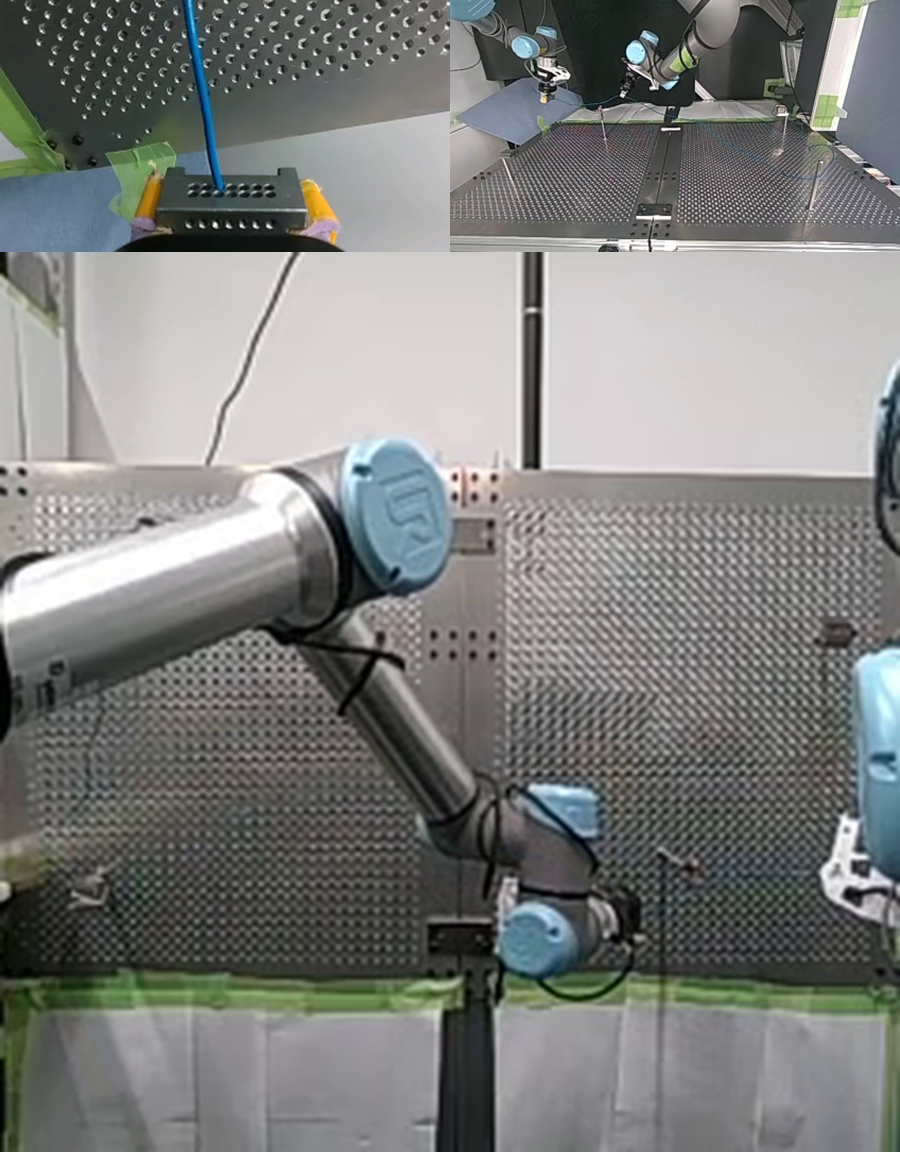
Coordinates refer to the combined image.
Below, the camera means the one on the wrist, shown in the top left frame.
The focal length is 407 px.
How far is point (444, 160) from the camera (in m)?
0.47
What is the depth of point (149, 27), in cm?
32.6
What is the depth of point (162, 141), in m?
0.41
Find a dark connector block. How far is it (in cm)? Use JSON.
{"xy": [232, 208], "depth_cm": 10.8}
